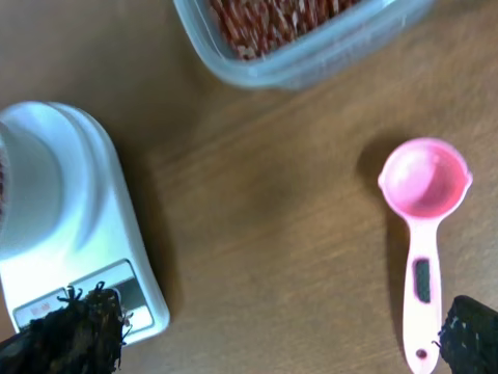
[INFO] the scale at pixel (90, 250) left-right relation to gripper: left
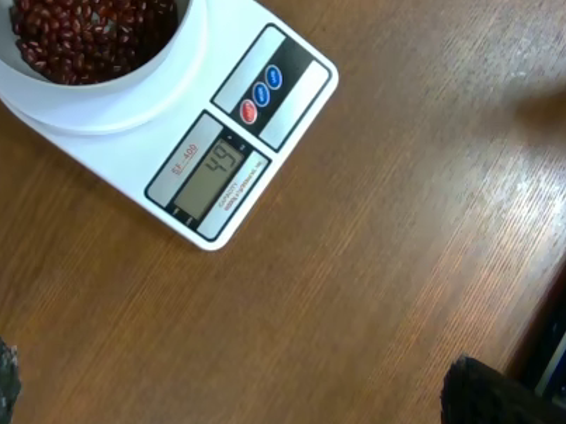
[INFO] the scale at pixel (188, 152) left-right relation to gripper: left
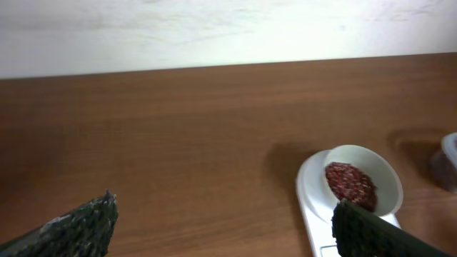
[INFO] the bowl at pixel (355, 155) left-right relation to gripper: right
